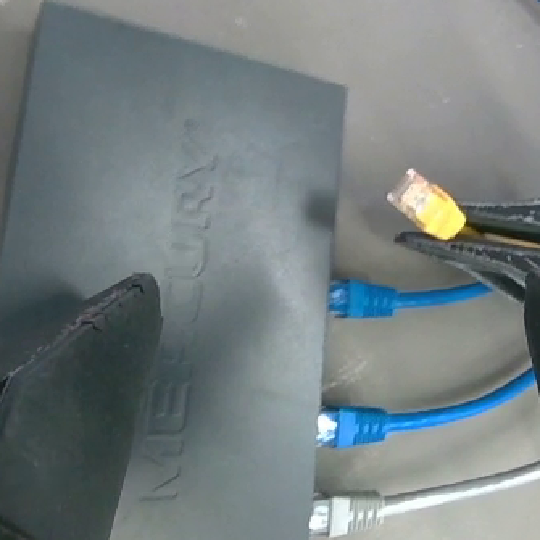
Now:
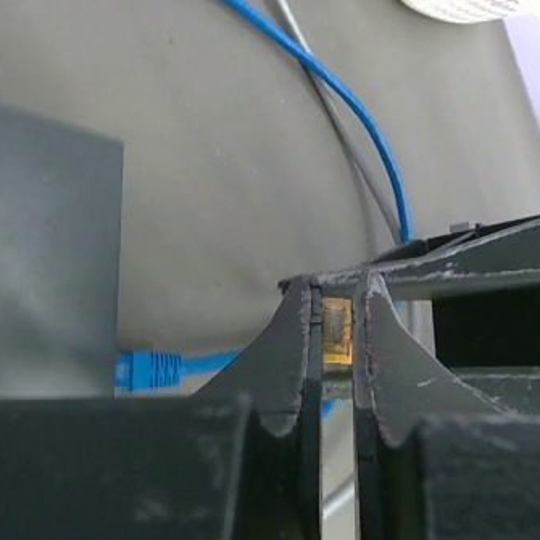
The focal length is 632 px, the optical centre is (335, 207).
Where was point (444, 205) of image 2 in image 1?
out of view
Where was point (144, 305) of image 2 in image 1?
[364, 241]
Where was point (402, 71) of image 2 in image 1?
out of view
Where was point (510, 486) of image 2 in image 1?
on the gripper
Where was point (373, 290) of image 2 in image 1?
moved
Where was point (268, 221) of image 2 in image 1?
[495, 169]
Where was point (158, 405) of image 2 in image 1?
on the gripper
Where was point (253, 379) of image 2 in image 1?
on the gripper
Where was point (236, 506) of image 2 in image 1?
on the gripper
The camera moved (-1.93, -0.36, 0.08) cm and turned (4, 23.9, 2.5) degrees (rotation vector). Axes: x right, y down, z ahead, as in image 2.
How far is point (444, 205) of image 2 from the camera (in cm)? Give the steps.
Match in image 1: out of view, so can't triangulate
Depth by eye ~ 44.7 cm
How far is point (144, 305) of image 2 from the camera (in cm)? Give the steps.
Match in image 1: (364, 241)
Lens distortion: small
With the camera's turn undone = (364, 241) rotated by (-4, -23.9, -2.5) degrees = (91, 295)
Disparity in x = 91 - 144 = -53 px
Pixels from centre = 91 - 335 = -244 px
Depth = (focal length * move right - pixels from centre * move ahead) / disparity = (632 * (-1.93) - (-244) * 0.08) / (-53) = (-1219.76 - (-19.52)) / (-53) = -1200.24 / (-53) = 22.6 cm
